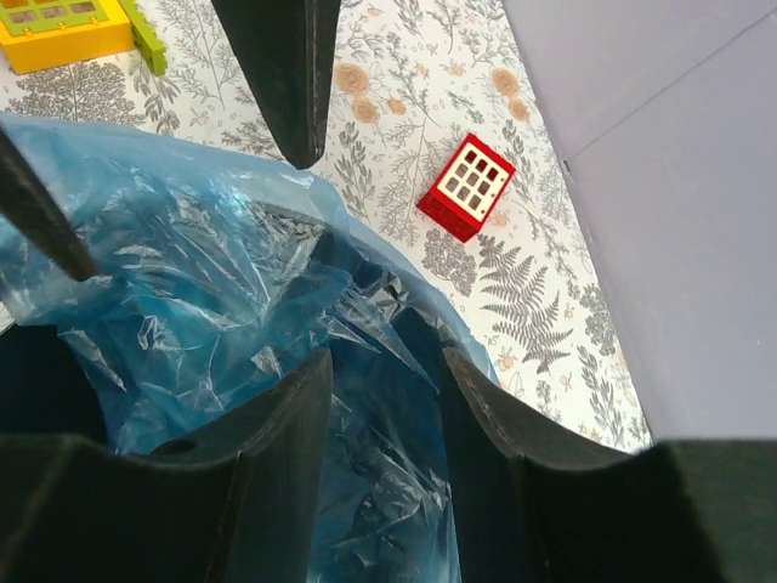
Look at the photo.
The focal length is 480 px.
Should a planner that only sees the left half of the picture be able to grasp the trash bag at (238, 267)? Yes
Gust hitting the trash bag at (238, 267) on its centre-facing side: would it move right or left in the photo? Left
